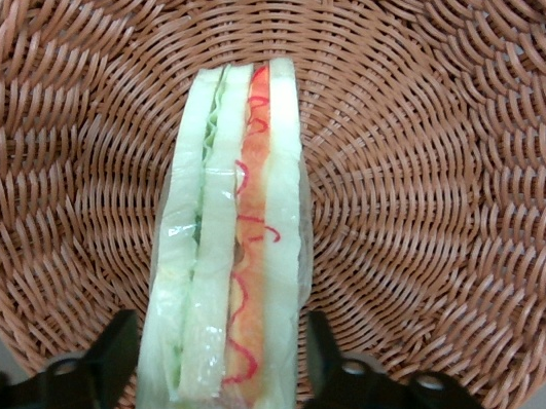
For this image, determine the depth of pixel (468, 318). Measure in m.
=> ~0.213 metres
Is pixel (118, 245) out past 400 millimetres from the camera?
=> no
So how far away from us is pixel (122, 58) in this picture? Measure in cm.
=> ~19.8 centimetres
